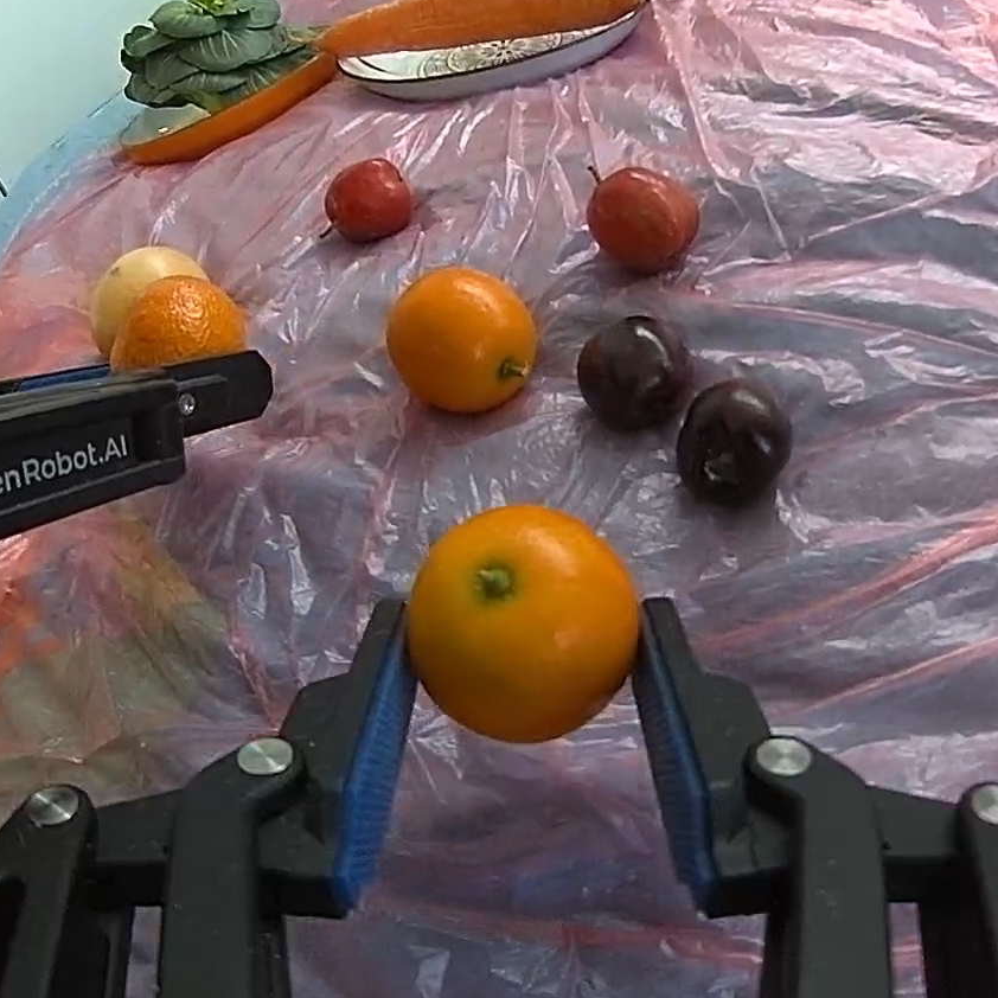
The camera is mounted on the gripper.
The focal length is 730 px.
Which way does the orange @ (519,620) need to move relative to the camera to reach the red apple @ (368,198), farther or closer? Answer: Farther
Is the orange @ (519,620) slimmer than 2 inches? Return a boolean. Answer: True
Moving the red apple toward the orange @ (519,620): up or down, as seen in the picture? Answer: Down
Relative position in the image: is the red apple right or left of the orange @ (519,620)? Answer: Left
